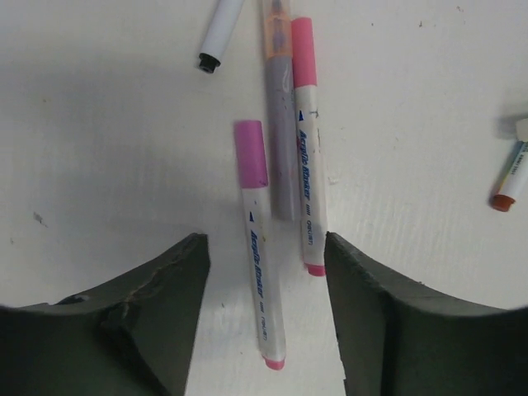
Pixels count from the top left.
the magenta cap at pixel (250, 153) grip opening (centimetres): 1.3
longest extent of the pink cap at pixel (304, 51) (centimetres): 3.0
the magenta cap at pixel (250, 153) overall length (centimetres): 3.1
the orange-ended pen at pixel (511, 177) / the grey pen at pixel (279, 99) distance (centimetres): 15.1
